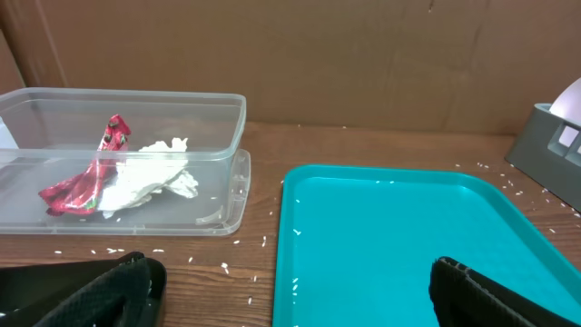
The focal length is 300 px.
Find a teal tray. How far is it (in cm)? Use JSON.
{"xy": [379, 219], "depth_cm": 36.7}
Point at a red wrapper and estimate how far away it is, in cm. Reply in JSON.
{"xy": [71, 196], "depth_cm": 32.2}
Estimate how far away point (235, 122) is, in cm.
44.6
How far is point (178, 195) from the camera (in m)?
0.34
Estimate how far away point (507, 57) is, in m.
0.55
